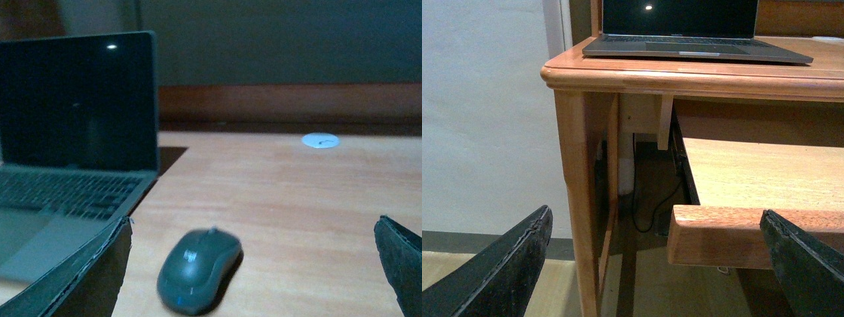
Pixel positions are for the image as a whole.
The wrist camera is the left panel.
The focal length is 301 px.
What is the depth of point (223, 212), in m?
0.374
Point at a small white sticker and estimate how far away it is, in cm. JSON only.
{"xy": [320, 141], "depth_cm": 54.9}
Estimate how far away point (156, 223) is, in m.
0.363
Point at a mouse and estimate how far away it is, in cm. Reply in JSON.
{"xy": [200, 269], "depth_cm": 24.8}
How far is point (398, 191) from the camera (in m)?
0.394
